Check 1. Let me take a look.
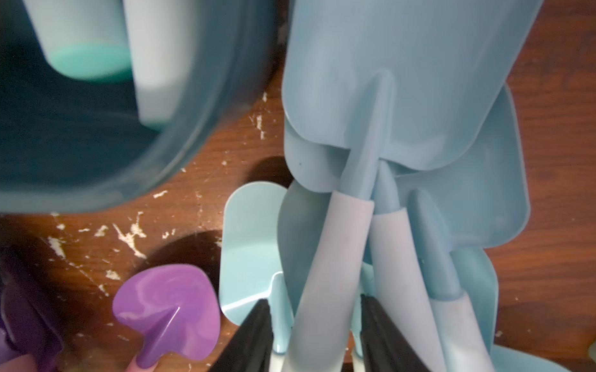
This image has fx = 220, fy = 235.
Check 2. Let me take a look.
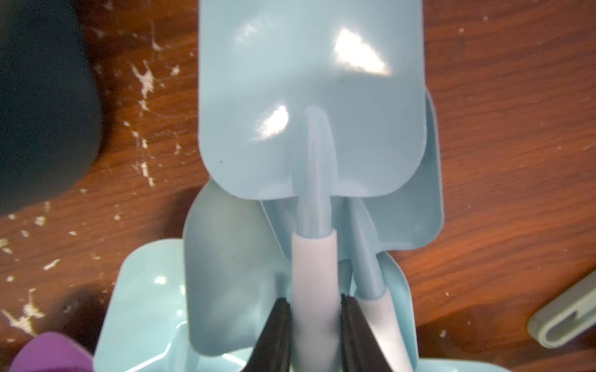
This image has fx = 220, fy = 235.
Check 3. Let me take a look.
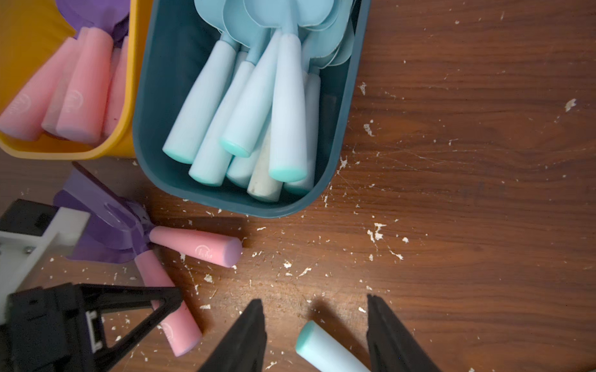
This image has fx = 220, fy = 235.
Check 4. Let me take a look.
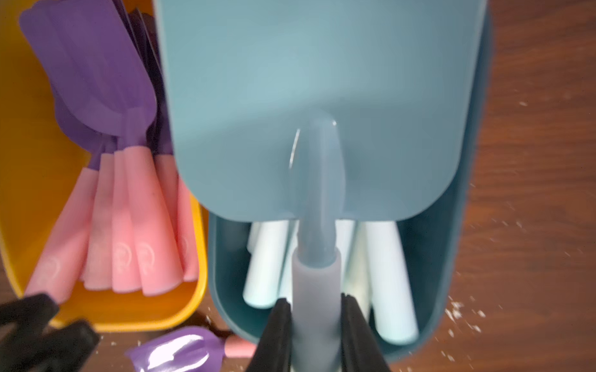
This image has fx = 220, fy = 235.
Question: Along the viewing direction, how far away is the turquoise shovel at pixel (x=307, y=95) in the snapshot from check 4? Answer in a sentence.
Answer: That's 74 millimeters.

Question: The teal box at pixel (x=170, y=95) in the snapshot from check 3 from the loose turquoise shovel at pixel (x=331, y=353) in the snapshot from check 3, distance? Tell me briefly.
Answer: 258 millimeters

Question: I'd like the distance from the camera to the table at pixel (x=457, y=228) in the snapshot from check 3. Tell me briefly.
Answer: Roughly 196 millimeters.

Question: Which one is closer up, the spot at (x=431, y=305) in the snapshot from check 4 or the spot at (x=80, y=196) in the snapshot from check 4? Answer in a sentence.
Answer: The spot at (x=431, y=305) in the snapshot from check 4 is the nearer one.

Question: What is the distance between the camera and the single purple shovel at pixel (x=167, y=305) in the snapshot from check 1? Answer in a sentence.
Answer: I'd say 153 millimeters.

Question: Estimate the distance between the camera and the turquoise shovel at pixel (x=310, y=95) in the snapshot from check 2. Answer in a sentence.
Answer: The turquoise shovel at pixel (x=310, y=95) in the snapshot from check 2 sits about 76 millimeters away.

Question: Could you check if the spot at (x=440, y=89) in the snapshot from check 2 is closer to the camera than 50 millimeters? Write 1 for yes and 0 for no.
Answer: 0

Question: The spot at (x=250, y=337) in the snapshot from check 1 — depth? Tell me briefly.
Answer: 70 millimeters from the camera.

